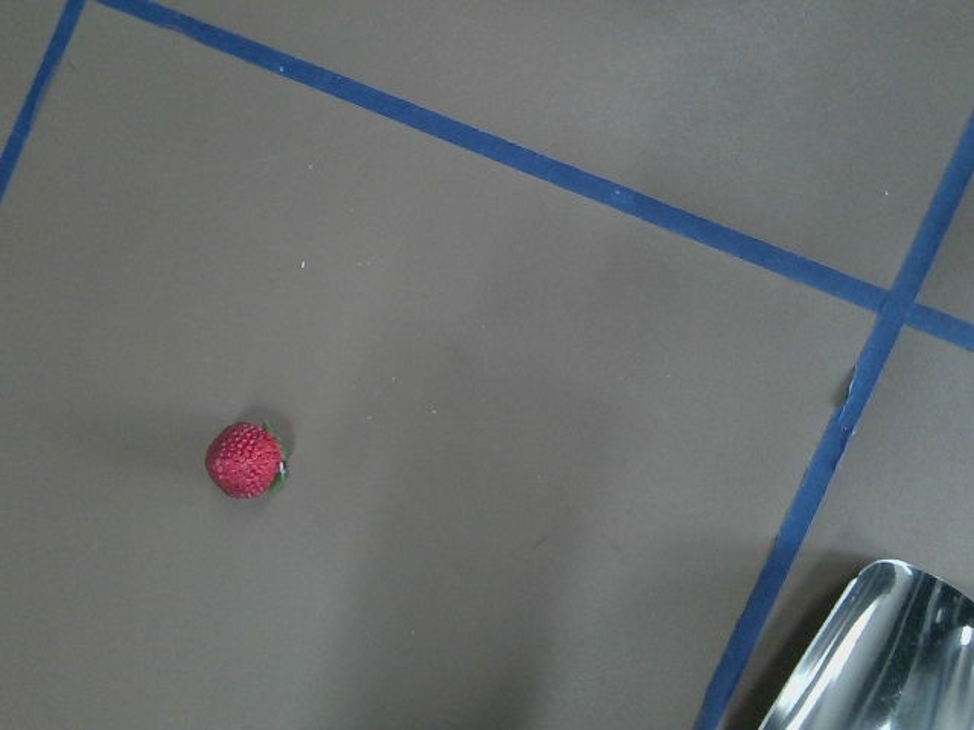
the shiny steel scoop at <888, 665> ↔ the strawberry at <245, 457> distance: 10.6 inches
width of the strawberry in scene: 1.2 inches
